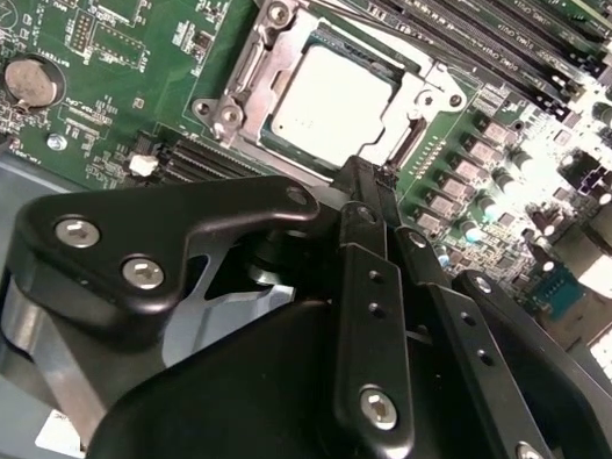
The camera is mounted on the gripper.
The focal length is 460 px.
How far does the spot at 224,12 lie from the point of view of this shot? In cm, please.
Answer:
Approx. 18.0 centimeters
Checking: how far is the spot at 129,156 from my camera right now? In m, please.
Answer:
Approx. 0.211 meters
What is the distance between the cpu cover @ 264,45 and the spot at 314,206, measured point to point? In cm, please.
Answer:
Approx. 10.1 centimeters
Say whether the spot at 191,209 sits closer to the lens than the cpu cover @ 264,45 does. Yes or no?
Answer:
Yes
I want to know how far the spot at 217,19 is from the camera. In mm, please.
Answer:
Approx. 181 millimeters
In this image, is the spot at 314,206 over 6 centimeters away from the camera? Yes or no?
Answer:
Yes
